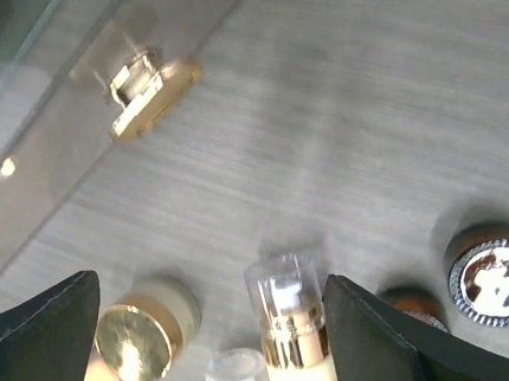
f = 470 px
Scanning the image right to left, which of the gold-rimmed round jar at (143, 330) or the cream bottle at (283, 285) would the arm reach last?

the gold-rimmed round jar

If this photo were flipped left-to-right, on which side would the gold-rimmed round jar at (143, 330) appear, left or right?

right

